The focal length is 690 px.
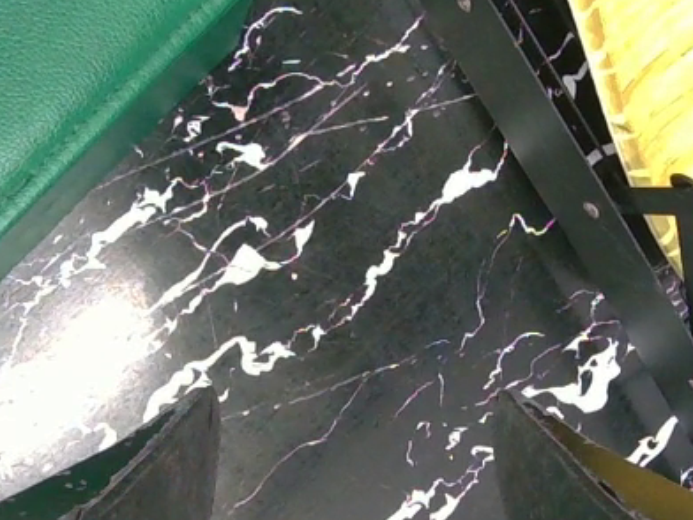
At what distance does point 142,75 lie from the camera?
0.705ft

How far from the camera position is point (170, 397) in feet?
1.01

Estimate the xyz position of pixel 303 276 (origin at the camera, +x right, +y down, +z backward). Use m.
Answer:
(-0.020, 0.008, -0.316)

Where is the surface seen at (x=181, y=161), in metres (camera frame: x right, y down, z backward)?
(-0.070, -0.041, -0.301)

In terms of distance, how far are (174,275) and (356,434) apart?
4.46 inches

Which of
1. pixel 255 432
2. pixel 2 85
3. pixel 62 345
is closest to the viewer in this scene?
pixel 2 85

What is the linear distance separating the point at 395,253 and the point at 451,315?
42 mm

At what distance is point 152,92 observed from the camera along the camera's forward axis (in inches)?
9.12

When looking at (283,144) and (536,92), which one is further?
(283,144)

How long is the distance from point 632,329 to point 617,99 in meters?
0.11

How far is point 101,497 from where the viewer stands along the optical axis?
0.09 metres

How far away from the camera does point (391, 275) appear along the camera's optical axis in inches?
12.80

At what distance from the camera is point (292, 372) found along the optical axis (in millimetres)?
319

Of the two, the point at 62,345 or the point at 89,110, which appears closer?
the point at 89,110

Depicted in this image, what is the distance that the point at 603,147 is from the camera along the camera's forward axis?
0.34 m

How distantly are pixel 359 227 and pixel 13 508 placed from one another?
246 millimetres

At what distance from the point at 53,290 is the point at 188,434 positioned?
0.20 m

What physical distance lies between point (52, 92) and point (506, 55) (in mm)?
158

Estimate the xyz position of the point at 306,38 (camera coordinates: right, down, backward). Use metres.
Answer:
(-0.017, -0.096, -0.309)

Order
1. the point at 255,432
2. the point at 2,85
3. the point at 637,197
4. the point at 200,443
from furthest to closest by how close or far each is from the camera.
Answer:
the point at 255,432, the point at 637,197, the point at 2,85, the point at 200,443

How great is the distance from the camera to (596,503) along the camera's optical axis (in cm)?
8.2

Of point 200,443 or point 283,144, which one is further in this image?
point 283,144

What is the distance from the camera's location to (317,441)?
0.32m
